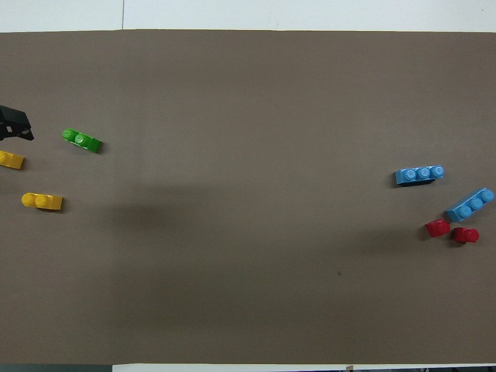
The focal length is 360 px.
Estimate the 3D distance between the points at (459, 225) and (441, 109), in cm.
28.3
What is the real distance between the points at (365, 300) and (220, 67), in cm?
65.4
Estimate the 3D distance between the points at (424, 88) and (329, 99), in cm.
23.5
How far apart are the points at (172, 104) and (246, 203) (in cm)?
30.3
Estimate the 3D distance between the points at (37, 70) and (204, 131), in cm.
44.3
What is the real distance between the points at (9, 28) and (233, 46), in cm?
57.4
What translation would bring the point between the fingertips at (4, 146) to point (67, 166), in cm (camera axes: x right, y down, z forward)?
-3.7, 2.1, 24.8
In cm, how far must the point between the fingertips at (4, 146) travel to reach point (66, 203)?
26.3
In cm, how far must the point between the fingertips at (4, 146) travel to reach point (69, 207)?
26.8
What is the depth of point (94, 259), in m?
0.832
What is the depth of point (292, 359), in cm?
81.3
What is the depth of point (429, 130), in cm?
87.5
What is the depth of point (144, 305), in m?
0.821
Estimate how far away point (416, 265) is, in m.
0.836
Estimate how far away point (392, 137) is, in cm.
87.3
